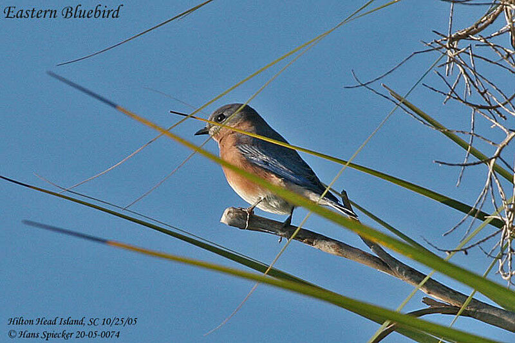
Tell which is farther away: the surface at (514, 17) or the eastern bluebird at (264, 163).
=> The eastern bluebird at (264, 163)
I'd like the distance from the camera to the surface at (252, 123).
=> 90.4 cm
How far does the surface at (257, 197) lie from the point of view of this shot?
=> 77.1 cm
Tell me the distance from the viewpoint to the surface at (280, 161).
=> 79.9 cm
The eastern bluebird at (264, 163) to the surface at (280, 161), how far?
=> 1.4 cm
